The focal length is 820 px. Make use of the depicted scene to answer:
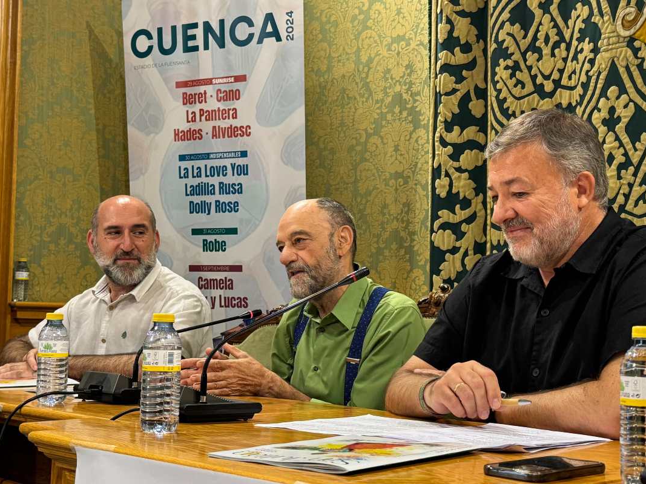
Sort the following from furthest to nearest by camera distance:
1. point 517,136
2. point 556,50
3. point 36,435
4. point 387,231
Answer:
point 387,231, point 556,50, point 517,136, point 36,435

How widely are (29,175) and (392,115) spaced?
190cm

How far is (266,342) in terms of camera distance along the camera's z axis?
2913mm

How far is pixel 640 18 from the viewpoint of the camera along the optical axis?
2.49 metres

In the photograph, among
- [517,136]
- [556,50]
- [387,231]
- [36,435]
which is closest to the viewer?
[36,435]

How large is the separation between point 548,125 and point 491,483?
1.09 m

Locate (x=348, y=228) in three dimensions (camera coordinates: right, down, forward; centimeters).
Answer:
(9, -4, 281)

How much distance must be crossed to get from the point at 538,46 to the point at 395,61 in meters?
1.08

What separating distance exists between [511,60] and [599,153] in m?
1.02

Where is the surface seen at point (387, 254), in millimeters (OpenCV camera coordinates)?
(302, 58, 3807)

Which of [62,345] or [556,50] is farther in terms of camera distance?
[556,50]

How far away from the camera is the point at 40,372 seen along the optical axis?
7.27ft

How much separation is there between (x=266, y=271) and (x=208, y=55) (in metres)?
1.10

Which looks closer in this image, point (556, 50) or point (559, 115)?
point (559, 115)

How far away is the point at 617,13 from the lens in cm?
254

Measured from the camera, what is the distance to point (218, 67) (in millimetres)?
3910

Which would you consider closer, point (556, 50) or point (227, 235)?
point (556, 50)

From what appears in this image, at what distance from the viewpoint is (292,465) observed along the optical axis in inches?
42.8

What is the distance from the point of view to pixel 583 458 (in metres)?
1.25

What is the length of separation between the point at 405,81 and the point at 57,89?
1.89 m

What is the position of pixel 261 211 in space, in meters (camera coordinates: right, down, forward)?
(-0.28, -0.14, 3.74)

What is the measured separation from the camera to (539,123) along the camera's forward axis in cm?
191

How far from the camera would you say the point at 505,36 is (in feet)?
9.51
